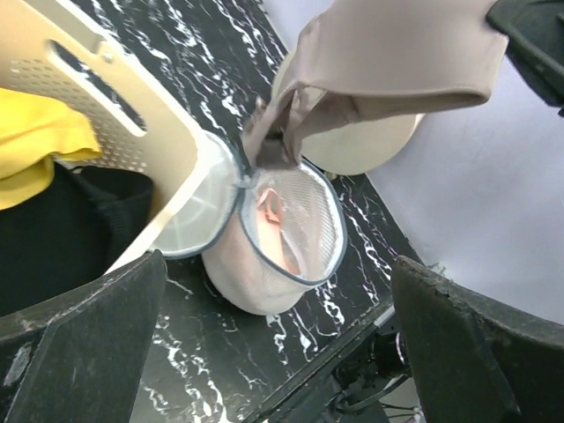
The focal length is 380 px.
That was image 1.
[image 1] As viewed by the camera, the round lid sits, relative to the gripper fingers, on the left.
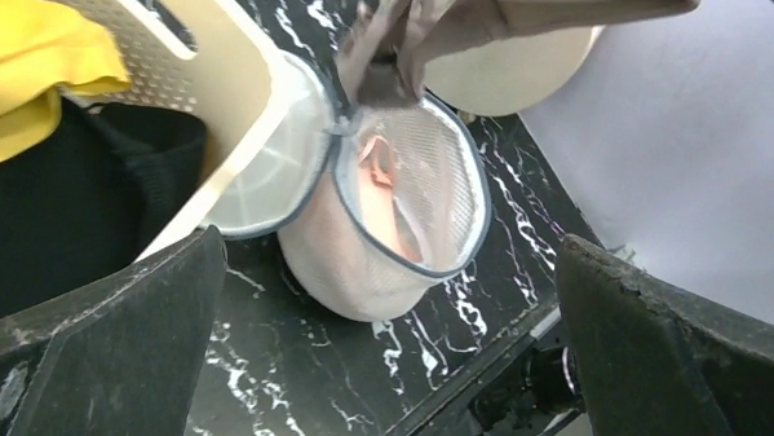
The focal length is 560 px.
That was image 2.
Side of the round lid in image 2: left.
